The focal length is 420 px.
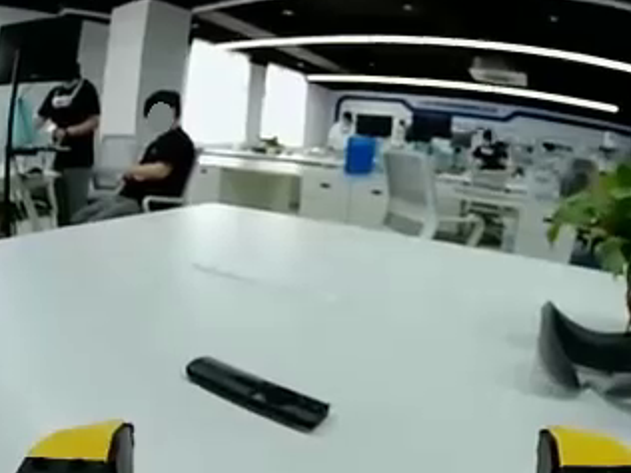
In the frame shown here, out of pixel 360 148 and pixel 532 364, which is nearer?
pixel 532 364

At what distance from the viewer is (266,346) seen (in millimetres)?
484

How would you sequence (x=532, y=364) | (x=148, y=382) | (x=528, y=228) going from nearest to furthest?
(x=148, y=382) → (x=532, y=364) → (x=528, y=228)

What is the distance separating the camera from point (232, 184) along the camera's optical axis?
130.98 inches

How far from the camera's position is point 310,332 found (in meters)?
0.532

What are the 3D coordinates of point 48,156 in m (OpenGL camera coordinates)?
(-1.575, 0.459, -2.087)

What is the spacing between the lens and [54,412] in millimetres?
299

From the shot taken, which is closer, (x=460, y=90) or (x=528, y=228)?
(x=528, y=228)

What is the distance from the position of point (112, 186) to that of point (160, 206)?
670 millimetres

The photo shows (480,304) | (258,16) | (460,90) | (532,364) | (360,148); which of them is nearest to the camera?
(532,364)

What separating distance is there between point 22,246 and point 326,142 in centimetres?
475.0

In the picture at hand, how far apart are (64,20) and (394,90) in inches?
172.11

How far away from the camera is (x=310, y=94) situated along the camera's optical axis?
17.227 ft

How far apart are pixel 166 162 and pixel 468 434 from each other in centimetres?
234.0

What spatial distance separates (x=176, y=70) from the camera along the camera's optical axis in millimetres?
3934

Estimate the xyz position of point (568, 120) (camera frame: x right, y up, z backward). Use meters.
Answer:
(3.173, 1.451, -4.462)

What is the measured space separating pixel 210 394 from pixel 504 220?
9.007 feet

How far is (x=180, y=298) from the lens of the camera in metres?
0.596

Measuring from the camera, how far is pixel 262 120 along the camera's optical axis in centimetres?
515.8

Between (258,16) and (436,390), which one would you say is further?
(258,16)

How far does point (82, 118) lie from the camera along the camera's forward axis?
2316 mm

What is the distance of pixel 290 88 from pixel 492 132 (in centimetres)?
261.8

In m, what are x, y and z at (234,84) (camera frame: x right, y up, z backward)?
(-1.083, 2.005, -5.250)
